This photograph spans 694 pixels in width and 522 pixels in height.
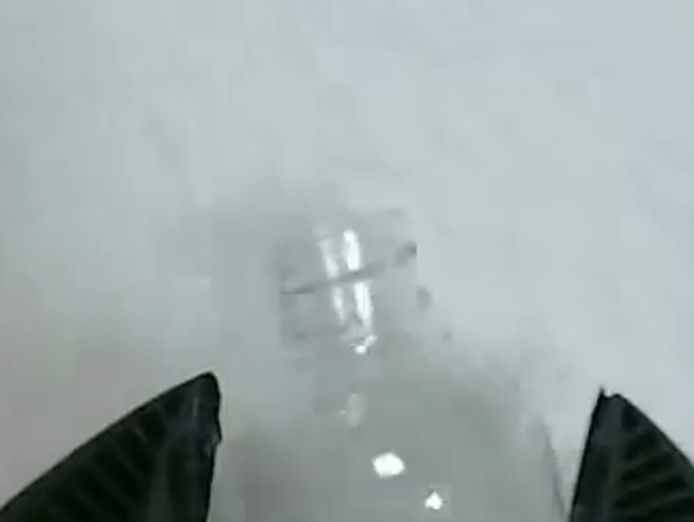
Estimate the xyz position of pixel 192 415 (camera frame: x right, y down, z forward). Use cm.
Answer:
(-2.0, 2.0, 12.4)

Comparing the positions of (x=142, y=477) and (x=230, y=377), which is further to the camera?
(x=230, y=377)

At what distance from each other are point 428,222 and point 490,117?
0.017 m

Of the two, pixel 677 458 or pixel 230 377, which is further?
pixel 230 377

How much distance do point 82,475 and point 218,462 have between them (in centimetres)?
5.1

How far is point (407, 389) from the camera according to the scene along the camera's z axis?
0.149 m

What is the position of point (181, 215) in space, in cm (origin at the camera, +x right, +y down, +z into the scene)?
(-2.6, -0.7, 15.1)

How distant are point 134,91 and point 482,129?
53 millimetres

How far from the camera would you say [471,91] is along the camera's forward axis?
139mm

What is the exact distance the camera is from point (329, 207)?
0.480ft

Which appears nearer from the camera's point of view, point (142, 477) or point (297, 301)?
point (142, 477)

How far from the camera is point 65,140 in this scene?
0.498 ft

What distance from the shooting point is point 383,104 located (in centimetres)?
14.2

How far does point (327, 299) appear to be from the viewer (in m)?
0.149

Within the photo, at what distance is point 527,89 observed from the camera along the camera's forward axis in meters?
0.138

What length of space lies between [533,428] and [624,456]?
0.031m

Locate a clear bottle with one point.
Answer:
[349,280]

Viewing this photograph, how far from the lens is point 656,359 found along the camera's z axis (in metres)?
0.141
